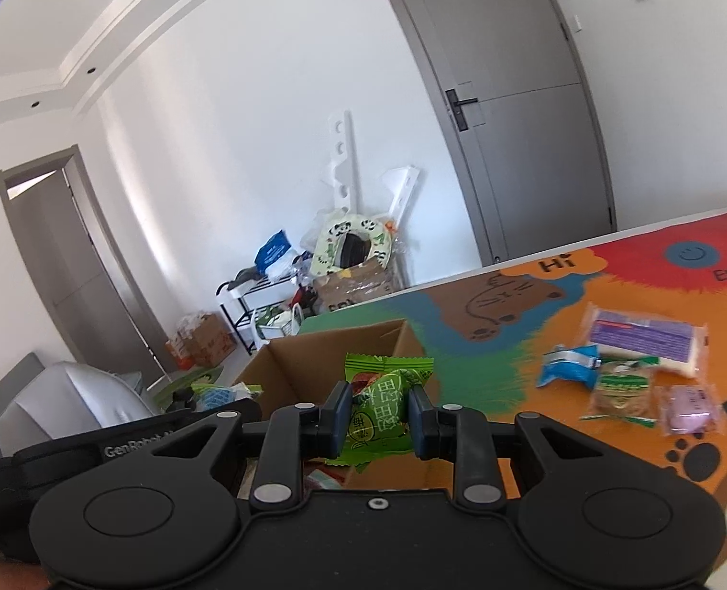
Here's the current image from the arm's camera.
Which is farther out, the point at [287, 432] or the point at [219, 340]? Answer: point at [219, 340]
Estimate the depth separation of the point at [270, 182] relative to the point at [341, 33]. (in mm) Leave out the unit. Answer: 456
Do you see a green snack packet anywhere? Answer: yes
